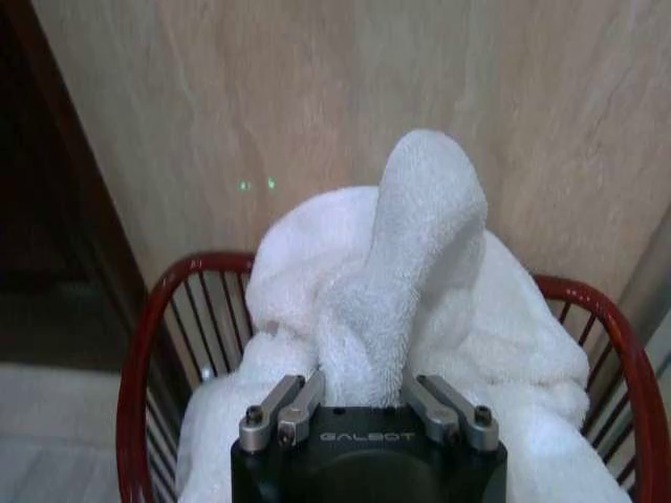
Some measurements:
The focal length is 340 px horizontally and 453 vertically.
Point [137, 105] has a depth from the camera of 0.285 metres.
From where the picture was taken, point [117, 215] is about 0.348 metres away.
Measured in 3D, the distance from point [462, 106] to point [117, 215] is 0.336 metres.
Measured from the camera, the closer of point [462, 106] and point [99, 137] is point [462, 106].
The straight-line distance between point [516, 194] and point [228, 264] is 0.261 metres.
The z-distance from the camera to point [120, 155] is 0.312 metres.
From where the picture was taken, point [516, 194] is about 0.276 metres away.
